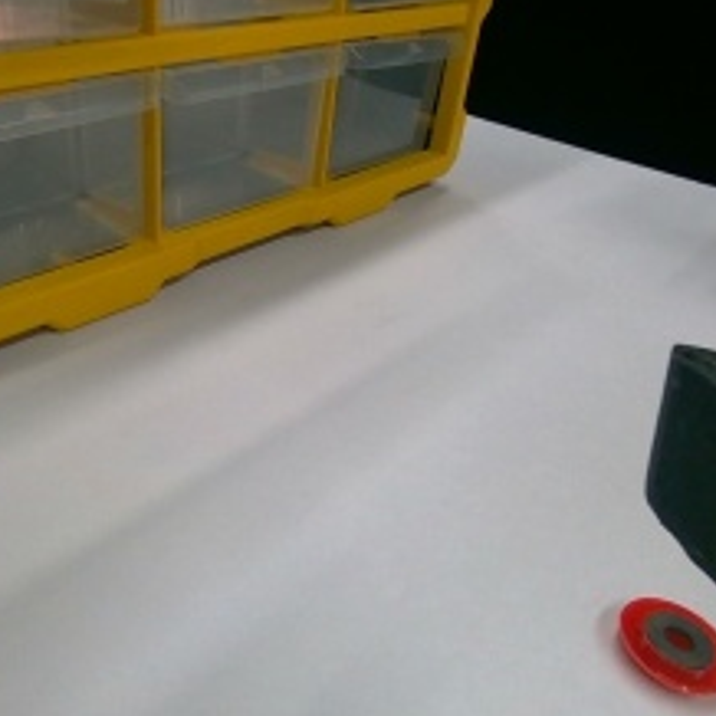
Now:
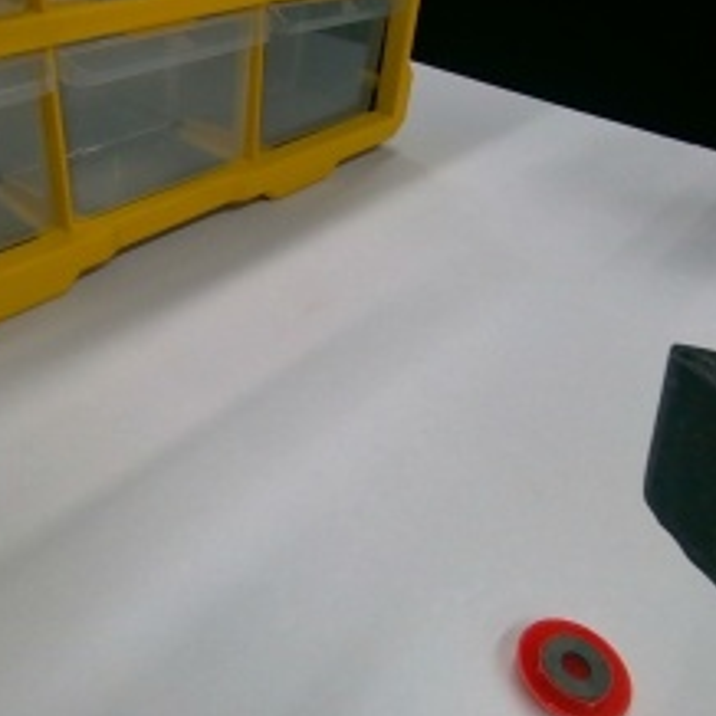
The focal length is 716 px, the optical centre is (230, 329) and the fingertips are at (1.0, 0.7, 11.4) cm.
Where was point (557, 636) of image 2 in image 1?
[657, 613]
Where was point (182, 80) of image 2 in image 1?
[251, 115]
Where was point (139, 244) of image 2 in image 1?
[218, 259]
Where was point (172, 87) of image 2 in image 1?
[242, 121]
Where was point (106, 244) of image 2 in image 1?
[190, 256]
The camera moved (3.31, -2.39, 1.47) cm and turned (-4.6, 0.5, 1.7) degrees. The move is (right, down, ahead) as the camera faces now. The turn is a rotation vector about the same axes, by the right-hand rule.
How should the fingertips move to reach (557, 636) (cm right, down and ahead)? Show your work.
In image 1: (657, 613)
Lens distortion: small
With the camera's turn undone = (657, 613) rotated by (4.6, -0.5, -1.7) degrees = (644, 535)
Parallax in y = 535 - 636 = -101 px
Pixels from centre = 535 - 329 = 206 px
Depth = (focal length * move down - pixels from centre * move ahead) / parallax = (716 * (-2.39) - 206 * 1.47) / (-101) = (-1711.24 - 302.82) / (-101) = -2014.06 / (-101) = 19.9 cm
Right of the camera = (x - centre x) * depth / focal length = (557 - 230) * 19.9 / 716 = 9.1 cm
Down from the camera = (y - centre y) * depth / focal length = (636 - 329) * 19.9 / 716 = 8.5 cm
From the fingertips = (right, down, depth) - fingertips = (9.1, 8.5, 19.9) - (1.0, 0.7, 11.4) = (8.1, 7.8, 8.5) cm
Between the fingers? no
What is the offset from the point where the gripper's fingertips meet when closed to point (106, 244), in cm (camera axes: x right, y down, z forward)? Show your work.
In image 1: (190, 256)
Lens distortion: small
With the camera's turn undone = (190, 256) rotated by (4.6, -0.5, -1.7) degrees = (180, 199)
Parallax in x = 180 - 106 = 74 px
Pixels from centre = 180 - 230 = -50 px
Depth = (focal length * move right - pixels from centre * move ahead) / parallax = (716 * 3.31 - (-50) * 1.47) / 74 = (2369.96 - (-73.5)) / 74 = 2443.46 / 74 = 33.0 cm
Right of the camera = (x - centre x) * depth / focal length = (106 - 230) * 33.0 / 716 = -5.7 cm
Down from the camera = (y - centre y) * depth / focal length = (244 - 329) * 33.0 / 716 = -3.9 cm
From the fingertips = (right, down, depth) - fingertips = (-5.7, -3.9, 33.0) - (1.0, 0.7, 11.4) = (-6.7, -4.6, 21.6) cm
Between the fingers? no
